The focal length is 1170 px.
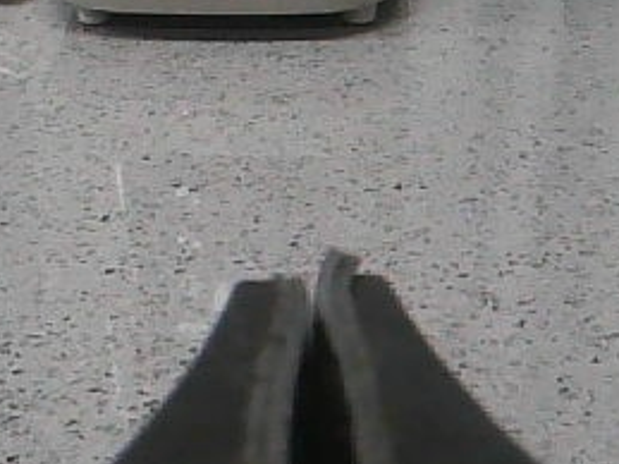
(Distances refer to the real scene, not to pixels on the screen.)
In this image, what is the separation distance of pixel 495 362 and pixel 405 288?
35 millimetres

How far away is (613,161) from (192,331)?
0.483ft

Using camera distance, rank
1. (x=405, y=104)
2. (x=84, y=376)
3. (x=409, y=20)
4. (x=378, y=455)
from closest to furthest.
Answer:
(x=378, y=455) < (x=84, y=376) < (x=405, y=104) < (x=409, y=20)

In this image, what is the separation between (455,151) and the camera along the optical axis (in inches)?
14.19

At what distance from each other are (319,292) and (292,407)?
0.90 inches

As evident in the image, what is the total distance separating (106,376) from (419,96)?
6.88 inches

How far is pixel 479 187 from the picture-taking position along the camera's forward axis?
339mm

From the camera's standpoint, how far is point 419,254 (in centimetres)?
30.7

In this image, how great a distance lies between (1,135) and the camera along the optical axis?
0.375 meters

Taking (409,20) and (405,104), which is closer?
(405,104)

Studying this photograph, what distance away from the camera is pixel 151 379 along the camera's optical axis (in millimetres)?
264

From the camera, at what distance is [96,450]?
244 millimetres

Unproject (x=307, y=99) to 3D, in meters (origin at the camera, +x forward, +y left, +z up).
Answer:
(0.399, 0.001, 0.045)

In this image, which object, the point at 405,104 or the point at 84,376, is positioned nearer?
the point at 84,376

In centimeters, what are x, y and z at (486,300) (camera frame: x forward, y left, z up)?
(28.9, -4.3, -1.6)

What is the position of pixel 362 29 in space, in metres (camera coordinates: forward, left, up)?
(0.459, -0.021, 0.080)

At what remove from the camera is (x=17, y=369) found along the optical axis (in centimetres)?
26.7

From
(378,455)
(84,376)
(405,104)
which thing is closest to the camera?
(378,455)

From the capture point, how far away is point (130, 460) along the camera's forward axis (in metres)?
0.086

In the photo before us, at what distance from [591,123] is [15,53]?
21.3 centimetres

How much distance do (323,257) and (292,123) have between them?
0.088m

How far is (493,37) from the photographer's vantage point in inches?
17.70
